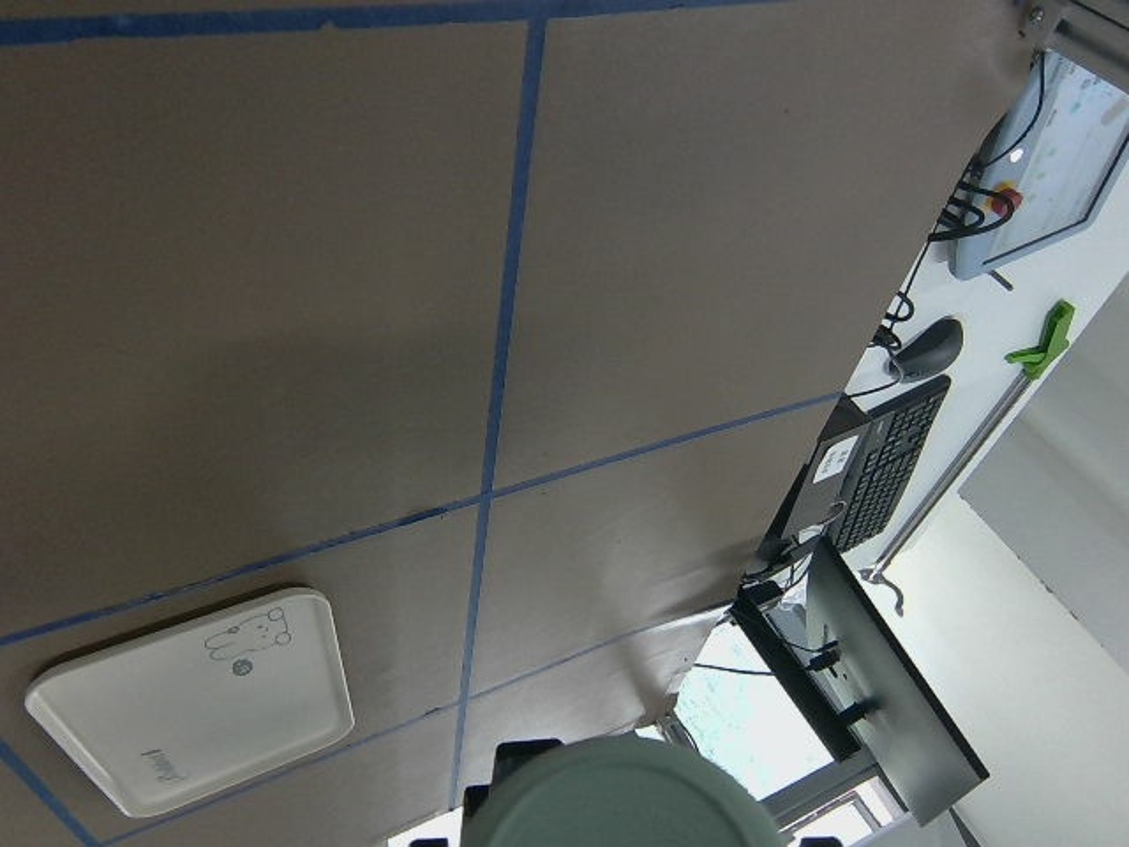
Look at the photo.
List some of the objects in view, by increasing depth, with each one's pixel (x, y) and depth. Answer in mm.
1. white rectangular tray: [163, 720], 702 mm
2. black computer monitor: [916, 743], 1011 mm
3. black computer mouse: [935, 348], 1056 mm
4. green plastic clamp: [1036, 360], 1257 mm
5. black keyboard: [877, 479], 1294 mm

